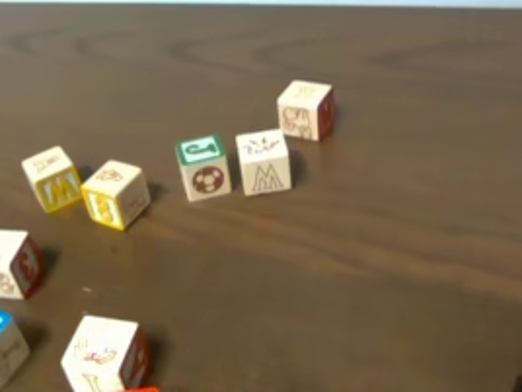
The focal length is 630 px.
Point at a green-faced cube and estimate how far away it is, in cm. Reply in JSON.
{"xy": [201, 153], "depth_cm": 40.4}
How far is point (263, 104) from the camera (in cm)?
49.2
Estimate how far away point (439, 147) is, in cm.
41.2
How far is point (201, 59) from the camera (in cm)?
57.0
